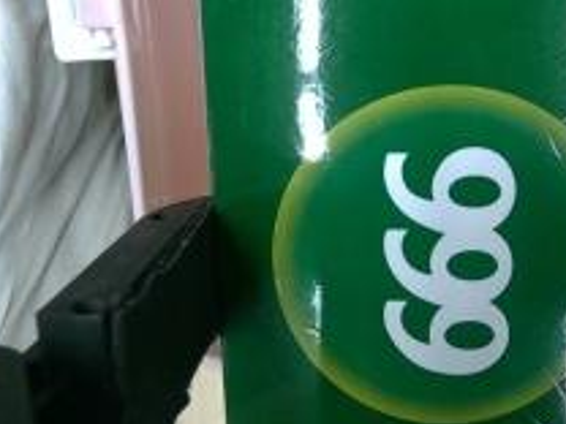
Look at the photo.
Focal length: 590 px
Tell me the distance from the viewpoint to the yellow circle @ 455,235. (Unit: mm) Use a full sentence.

The z-distance from the camera to the yellow circle @ 455,235 is 85 millimeters.

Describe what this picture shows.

A black gripper part is next to a glossy green object printed with a yellow-edged circle and white digits, with a pink object and pale fabric to the left.

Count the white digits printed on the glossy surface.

There are three white digits.

If I'm looking through this camera, how far away is the surface at 251,36, in mm? Use a full sentence.

Looking through the camera, the surface at 251,36 is about 85 millimeters away.

Can you estimate how far the yellow circle @ 455,235 is from the surface at 156,289, in mm? Use a full sentence.

Taking depth into account, the surface at 156,289 and the yellow circle @ 455,235 are 42 millimeters apart.

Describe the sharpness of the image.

Slightly soft and low resolution.

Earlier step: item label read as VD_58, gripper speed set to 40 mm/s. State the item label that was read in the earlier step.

The item label was read as VD_58.

